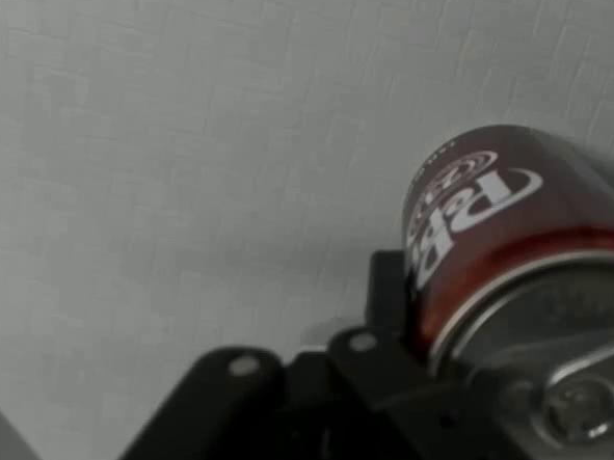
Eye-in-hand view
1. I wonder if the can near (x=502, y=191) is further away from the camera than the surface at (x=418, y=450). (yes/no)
Yes
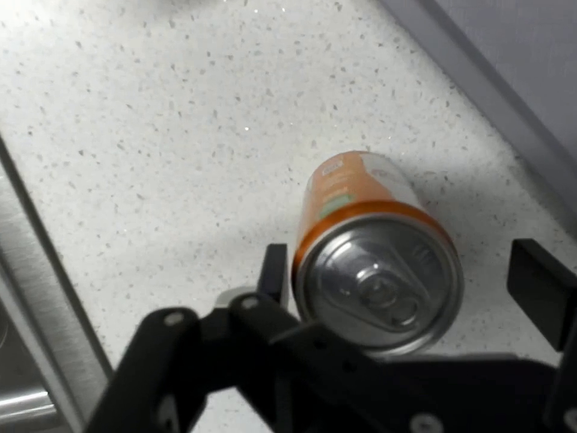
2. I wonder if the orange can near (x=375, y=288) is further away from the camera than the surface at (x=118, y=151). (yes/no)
No
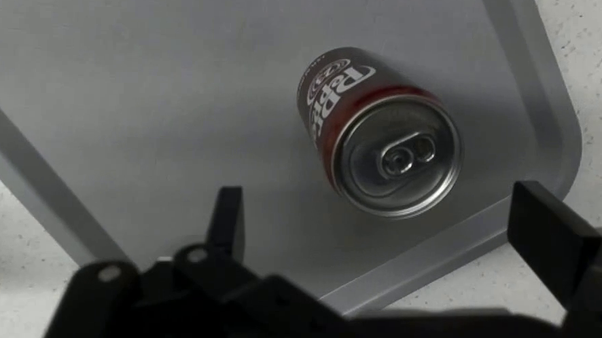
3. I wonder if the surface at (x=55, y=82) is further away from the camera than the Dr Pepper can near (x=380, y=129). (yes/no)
Yes
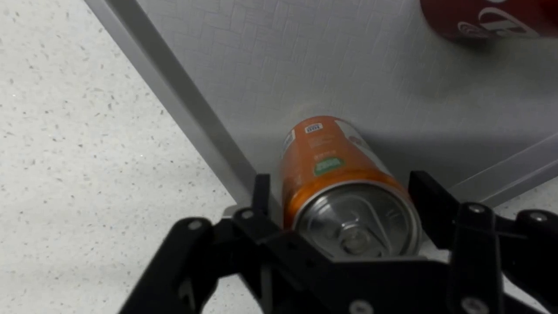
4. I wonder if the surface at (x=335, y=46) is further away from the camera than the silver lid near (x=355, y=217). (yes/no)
Yes
